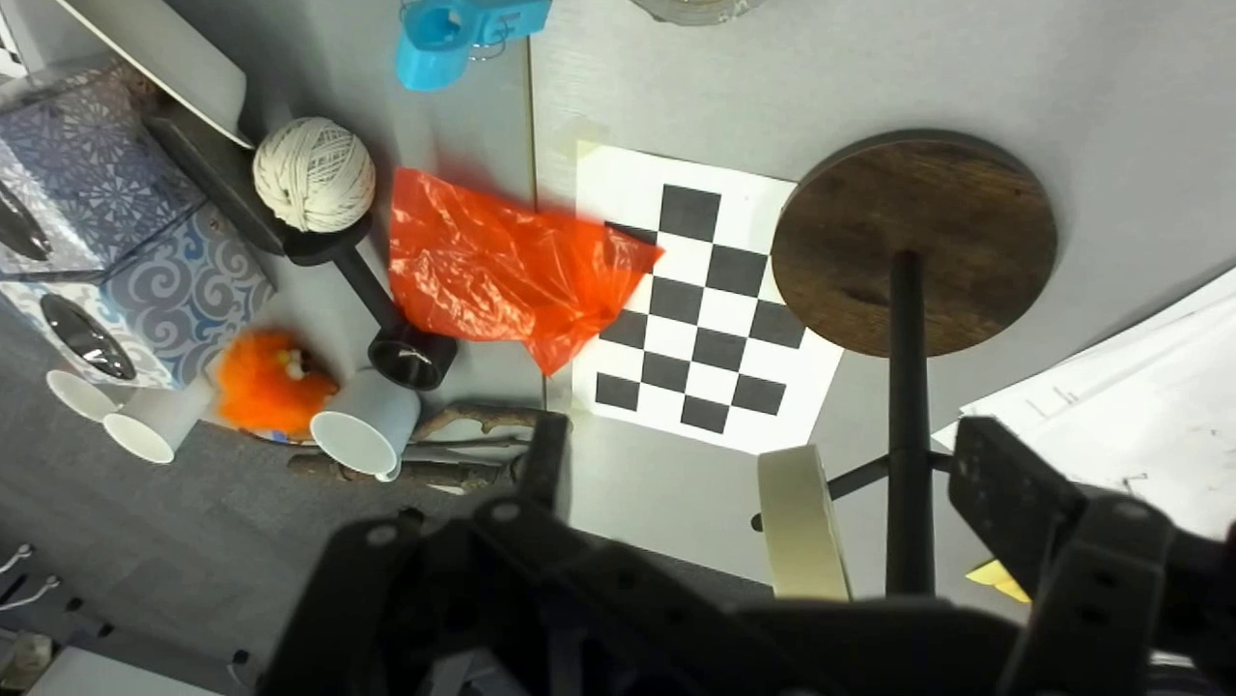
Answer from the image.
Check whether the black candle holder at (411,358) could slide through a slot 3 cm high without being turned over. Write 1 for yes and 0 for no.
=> 0
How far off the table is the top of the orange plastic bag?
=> Its top is 3.8 cm up.
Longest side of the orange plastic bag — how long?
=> close to 18.4 cm
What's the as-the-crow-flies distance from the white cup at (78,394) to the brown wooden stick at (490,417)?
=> About 52.6 cm.
